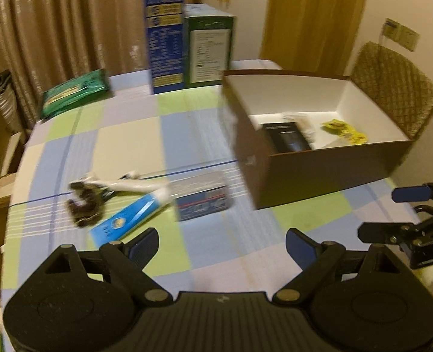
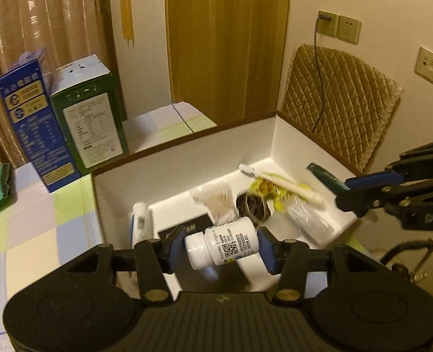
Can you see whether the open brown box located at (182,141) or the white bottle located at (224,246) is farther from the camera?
open brown box
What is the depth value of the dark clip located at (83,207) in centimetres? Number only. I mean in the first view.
29.2
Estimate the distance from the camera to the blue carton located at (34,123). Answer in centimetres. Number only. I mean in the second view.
30.5
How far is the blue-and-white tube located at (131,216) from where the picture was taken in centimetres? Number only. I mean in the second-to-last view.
30.5
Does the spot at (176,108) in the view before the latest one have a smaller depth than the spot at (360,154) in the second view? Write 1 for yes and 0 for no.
1
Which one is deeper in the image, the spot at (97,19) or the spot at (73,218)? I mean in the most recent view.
spot at (97,19)
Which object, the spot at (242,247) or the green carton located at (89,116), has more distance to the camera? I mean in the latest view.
green carton located at (89,116)
